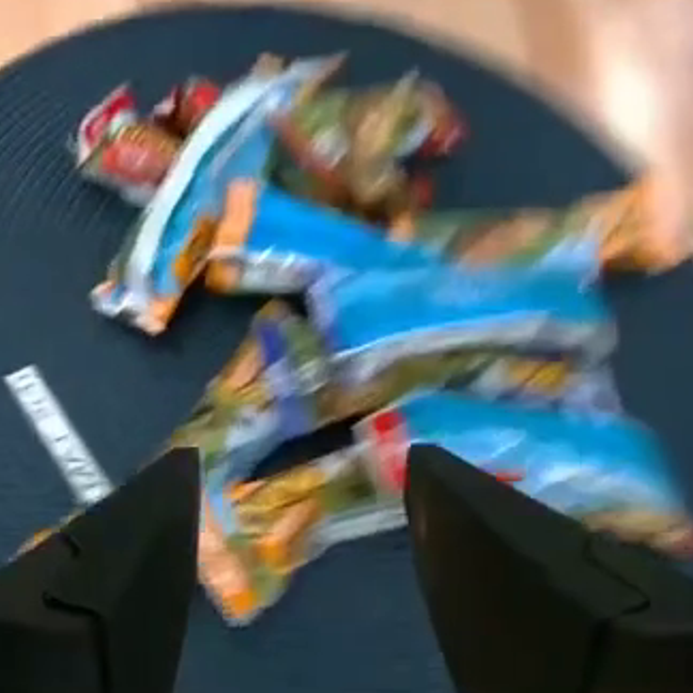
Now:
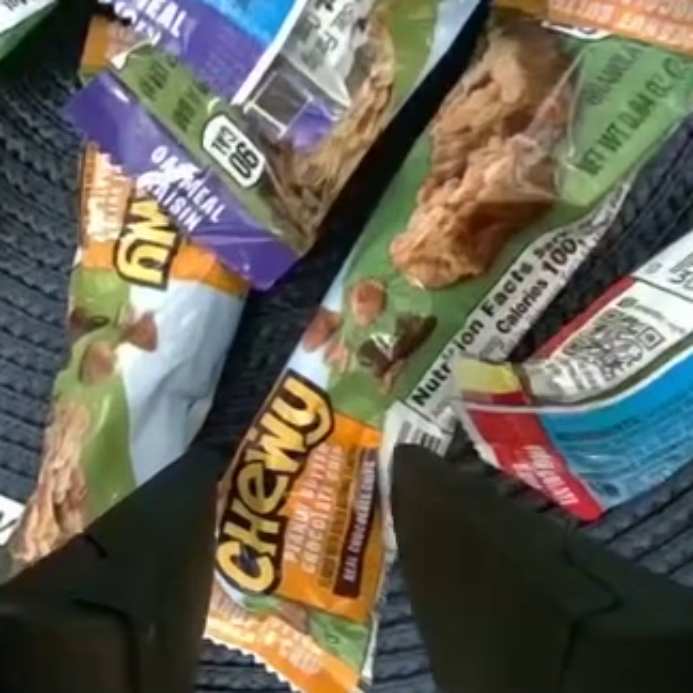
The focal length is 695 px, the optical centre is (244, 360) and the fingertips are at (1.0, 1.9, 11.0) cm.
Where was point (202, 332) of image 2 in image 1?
[263, 439]
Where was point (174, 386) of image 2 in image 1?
[241, 453]
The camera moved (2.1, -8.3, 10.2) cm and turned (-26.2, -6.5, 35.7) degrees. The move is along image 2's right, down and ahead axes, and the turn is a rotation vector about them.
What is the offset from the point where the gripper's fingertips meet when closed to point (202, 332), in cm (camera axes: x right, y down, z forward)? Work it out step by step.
Same point in image 1: (263, 439)
Lens distortion: small
With the camera's turn undone = (263, 439) rotated by (26.2, 6.5, -35.7) degrees = (286, 77)
Shift in y = 77 − 332 = -255 px
Pixels from centre = 77 − 360 = -283 px
Depth = (focal length × move down − pixels from centre × move ahead) / shift = (695 × (-8.3) − (-283) × 10.2) / (-255) = (-5768.5 − (-2886.6)) / (-255) = -2881.9 / (-255) = 11.3 cm
Right of the camera = (x − centre x) × depth / focal length = (202 − 244) × 11.3 / 695 = -0.7 cm
Down from the camera = (y − centre y) × depth / focal length = (332 − 360) × 11.3 / 695 = -0.5 cm
Offset = (right, down, depth) − fingertips = (-0.7, -0.5, 11.3) − (1.0, 1.9, 11.0) = (-1.7, -2.4, 0.3) cm
Between the fingers? no
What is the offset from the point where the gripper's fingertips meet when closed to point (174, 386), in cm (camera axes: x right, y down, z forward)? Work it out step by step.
Same point in image 1: (241, 453)
Lens distortion: small
With the camera's turn undone = (241, 453) rotated by (26.2, 6.5, -35.7) degrees = (275, 105)
Shift in y = 105 − 386 = -281 px
Pixels from centre = 105 − 360 = -255 px
Depth = (focal length × move down − pixels from centre × move ahead) / shift = (695 × (-8.3) − (-255) × 10.2) / (-281) = (-5768.5 − (-2601)) / (-281) = -3167.5 / (-281) = 11.3 cm
Right of the camera = (x − centre x) × depth / focal length = (174 − 244) × 11.3 / 695 = -1.1 cm
Down from the camera = (y − centre y) × depth / focal length = (386 − 360) × 11.3 / 695 = 0.4 cm
Offset = (right, down, depth) − fingertips = (-1.1, 0.4, 11.3) − (1.0, 1.9, 11.0) = (-2.1, -1.5, 0.3) cm
Between the fingers? maybe
